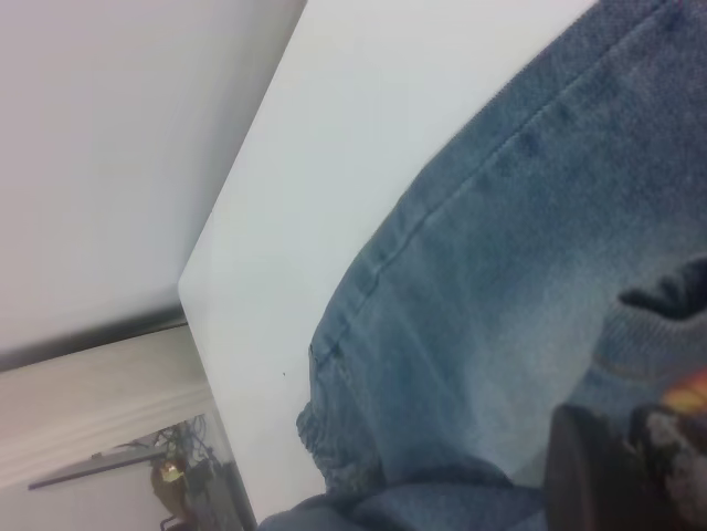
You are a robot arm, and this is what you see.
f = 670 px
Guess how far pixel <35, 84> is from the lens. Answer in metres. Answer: approximately 0.405m
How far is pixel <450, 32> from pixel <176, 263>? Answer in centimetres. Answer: approximately 59.7cm
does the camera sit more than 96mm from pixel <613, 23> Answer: yes
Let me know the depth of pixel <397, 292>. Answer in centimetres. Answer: approximately 34.5cm
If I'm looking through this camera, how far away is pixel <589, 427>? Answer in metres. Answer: approximately 0.113m
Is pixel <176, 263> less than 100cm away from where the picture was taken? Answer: yes
